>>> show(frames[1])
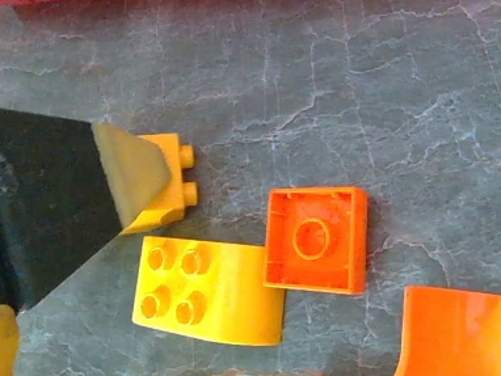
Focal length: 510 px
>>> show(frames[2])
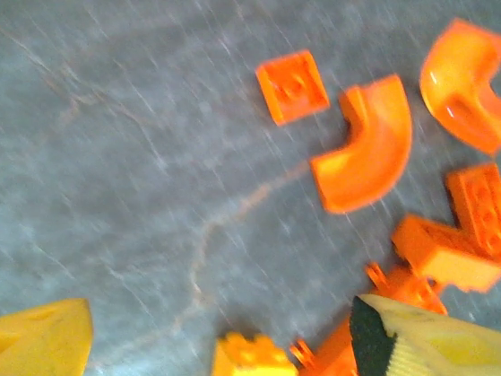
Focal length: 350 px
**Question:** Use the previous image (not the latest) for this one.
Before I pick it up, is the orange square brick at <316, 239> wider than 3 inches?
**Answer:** No.

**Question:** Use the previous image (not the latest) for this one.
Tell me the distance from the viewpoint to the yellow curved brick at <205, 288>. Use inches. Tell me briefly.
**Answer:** Looks like 6.7 inches.

